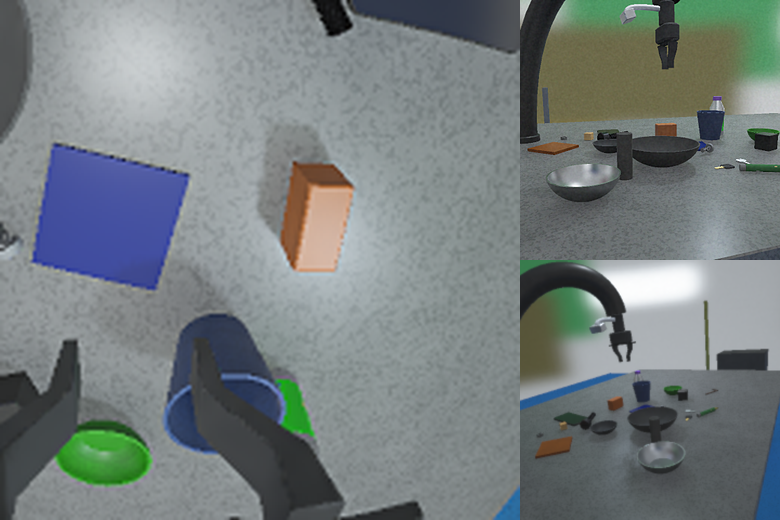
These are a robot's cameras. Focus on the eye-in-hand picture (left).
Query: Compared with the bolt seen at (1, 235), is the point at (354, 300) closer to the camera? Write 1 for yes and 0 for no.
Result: 0
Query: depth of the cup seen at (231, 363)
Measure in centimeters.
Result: The camera is 35.1cm from the cup seen at (231, 363).
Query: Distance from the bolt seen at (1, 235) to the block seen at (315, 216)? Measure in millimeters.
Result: That's roughly 225mm.
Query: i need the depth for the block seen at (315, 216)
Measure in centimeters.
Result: Estimated at 33.6cm.
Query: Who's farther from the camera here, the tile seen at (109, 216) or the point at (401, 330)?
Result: It's the point at (401, 330).
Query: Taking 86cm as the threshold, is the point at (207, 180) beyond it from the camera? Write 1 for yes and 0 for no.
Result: 0
